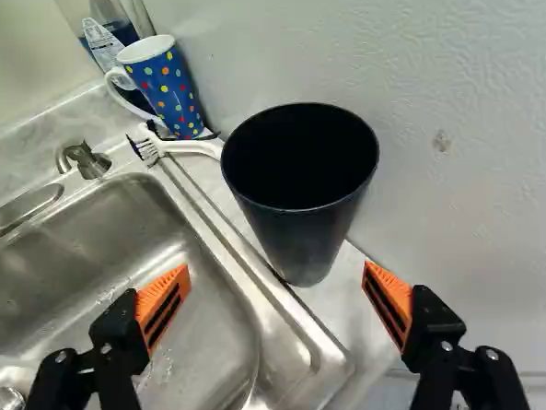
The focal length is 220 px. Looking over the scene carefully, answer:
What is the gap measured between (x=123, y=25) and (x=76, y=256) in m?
0.412

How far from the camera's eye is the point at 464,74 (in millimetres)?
102

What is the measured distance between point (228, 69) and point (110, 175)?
0.297 metres

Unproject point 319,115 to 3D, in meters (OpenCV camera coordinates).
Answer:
(0.032, -0.060, 0.152)

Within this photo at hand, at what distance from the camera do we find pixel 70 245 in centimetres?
40.3

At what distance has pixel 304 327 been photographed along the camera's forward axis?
218 millimetres

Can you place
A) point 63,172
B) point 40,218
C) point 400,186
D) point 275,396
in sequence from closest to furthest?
1. point 400,186
2. point 275,396
3. point 63,172
4. point 40,218

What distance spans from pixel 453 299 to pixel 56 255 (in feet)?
1.955

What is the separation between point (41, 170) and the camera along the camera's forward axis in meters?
0.422

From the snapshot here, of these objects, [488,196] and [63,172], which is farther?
[63,172]

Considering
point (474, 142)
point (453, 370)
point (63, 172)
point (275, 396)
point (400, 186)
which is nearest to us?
point (453, 370)

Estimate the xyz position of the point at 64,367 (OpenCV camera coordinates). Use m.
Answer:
(-0.093, 0.073, 0.092)

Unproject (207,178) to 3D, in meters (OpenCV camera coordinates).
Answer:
(-0.107, -0.043, 0.365)

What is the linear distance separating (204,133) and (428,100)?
0.398 meters

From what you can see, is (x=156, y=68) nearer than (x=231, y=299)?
Yes

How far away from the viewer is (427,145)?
0.134 m

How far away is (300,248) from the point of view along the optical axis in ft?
0.461

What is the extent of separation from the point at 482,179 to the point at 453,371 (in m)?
0.098

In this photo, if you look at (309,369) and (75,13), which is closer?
(309,369)

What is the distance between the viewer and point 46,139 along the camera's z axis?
40.8 cm

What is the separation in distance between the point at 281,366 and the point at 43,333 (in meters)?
0.538

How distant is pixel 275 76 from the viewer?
0.696 feet

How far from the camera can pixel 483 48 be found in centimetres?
9.2
